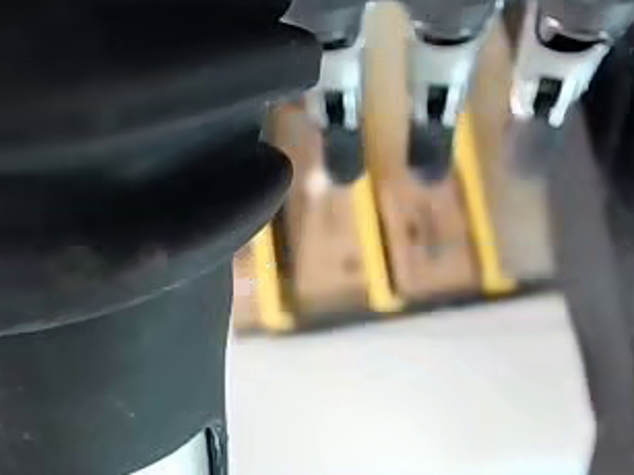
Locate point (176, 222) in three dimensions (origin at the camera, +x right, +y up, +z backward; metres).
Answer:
(-0.015, 0.002, -0.068)

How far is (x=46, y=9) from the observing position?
53 mm

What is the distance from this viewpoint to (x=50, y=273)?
0.204ft

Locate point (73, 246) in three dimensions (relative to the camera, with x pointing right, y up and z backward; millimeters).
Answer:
(-24, -1, -63)

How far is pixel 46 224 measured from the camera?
0.063m

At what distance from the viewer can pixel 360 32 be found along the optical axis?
14.0 centimetres

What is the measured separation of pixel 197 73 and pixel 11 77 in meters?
0.015

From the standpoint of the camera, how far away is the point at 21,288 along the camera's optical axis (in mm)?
62

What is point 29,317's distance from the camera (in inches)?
2.48

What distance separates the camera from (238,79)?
2.48 inches

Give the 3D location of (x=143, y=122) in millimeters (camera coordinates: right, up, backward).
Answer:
(-16, 10, -58)

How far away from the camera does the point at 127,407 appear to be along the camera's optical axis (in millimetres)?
79

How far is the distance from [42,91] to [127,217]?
16 mm

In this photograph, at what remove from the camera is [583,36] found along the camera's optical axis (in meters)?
0.121
